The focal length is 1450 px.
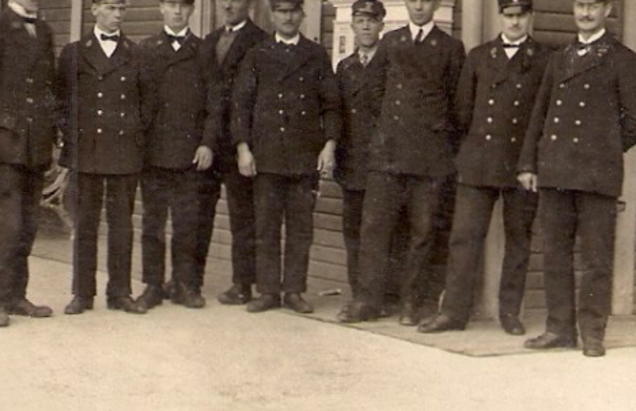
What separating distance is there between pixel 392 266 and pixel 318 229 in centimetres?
107

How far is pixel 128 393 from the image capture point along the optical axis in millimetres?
6184

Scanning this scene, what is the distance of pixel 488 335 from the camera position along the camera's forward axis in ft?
25.6

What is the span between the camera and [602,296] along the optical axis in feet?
24.3

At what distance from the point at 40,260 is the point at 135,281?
99cm

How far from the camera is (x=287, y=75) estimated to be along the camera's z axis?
821 cm

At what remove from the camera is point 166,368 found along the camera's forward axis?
6721 millimetres

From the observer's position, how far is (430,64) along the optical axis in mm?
7804

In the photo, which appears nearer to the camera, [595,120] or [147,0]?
[595,120]

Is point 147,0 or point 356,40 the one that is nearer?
point 356,40

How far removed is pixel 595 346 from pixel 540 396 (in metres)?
1.06

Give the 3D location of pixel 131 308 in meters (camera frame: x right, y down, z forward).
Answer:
(-1.06, 0.58, 8.18)

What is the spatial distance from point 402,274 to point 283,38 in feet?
4.95

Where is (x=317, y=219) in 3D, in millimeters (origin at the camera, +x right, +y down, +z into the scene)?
(-6, 91, 9322)

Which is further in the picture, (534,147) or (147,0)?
(147,0)

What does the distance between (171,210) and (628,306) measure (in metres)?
2.74

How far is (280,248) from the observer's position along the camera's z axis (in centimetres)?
853

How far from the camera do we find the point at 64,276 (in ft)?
31.2

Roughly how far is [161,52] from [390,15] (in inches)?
53.8

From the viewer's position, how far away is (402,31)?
7957 millimetres

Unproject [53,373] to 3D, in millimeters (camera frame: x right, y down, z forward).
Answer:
(-1192, 757, 6509)
